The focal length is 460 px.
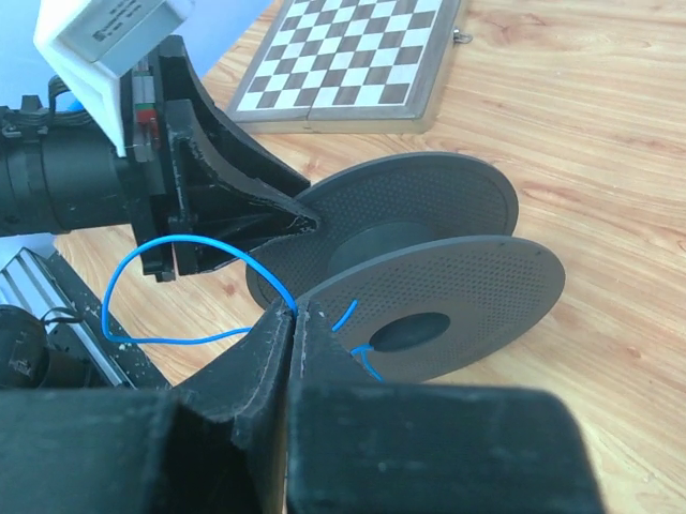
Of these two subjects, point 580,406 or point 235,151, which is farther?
point 580,406

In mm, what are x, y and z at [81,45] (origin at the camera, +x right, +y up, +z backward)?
(-83, 67, -139)

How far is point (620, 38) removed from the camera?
1.591ft

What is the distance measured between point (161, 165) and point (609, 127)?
417mm

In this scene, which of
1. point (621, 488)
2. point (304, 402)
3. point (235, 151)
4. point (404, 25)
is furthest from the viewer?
point (404, 25)

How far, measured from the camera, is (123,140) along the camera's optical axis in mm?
171

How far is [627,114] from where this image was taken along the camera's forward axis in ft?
1.446

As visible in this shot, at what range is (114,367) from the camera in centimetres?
51.3

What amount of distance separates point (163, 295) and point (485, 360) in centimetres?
36.7

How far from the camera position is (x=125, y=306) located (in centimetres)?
54.9

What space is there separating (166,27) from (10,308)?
402 mm

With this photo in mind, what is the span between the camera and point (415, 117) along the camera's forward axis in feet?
1.638

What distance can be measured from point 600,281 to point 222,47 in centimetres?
67.2

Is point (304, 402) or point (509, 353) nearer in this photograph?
point (304, 402)

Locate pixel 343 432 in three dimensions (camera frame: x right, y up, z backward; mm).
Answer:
(0, -12, -31)

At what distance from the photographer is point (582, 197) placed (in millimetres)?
417

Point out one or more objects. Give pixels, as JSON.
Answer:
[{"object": "cable", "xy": [175, 239]}]

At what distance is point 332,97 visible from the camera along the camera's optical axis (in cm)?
55.7
